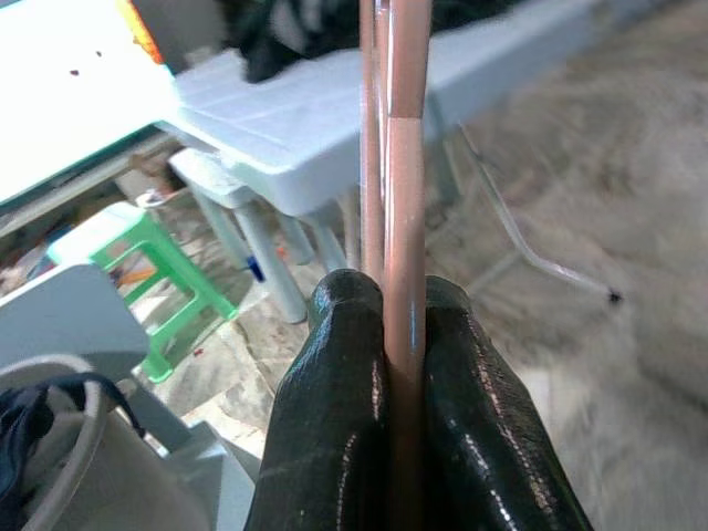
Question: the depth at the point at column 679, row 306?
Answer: 96.5 cm.

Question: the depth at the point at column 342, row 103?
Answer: 44.8 cm.

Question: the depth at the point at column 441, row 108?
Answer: 41.7 cm.

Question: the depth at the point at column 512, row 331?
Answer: 104.3 cm.

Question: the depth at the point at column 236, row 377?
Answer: 120.0 cm.

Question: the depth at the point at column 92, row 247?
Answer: 115.2 cm.

